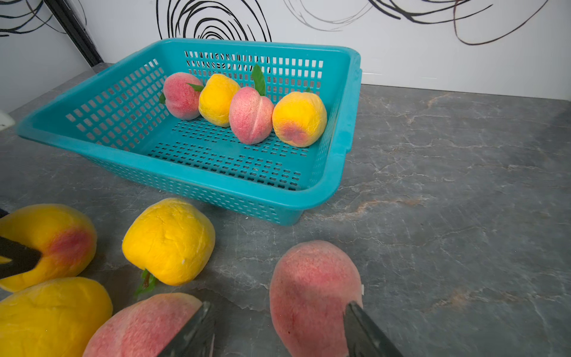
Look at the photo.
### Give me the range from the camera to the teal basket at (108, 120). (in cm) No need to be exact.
29 centimetres

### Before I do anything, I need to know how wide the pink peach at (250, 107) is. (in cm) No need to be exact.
6 centimetres

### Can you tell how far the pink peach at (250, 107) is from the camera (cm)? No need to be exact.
27 centimetres

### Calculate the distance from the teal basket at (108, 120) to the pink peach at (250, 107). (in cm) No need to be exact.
21 centimetres

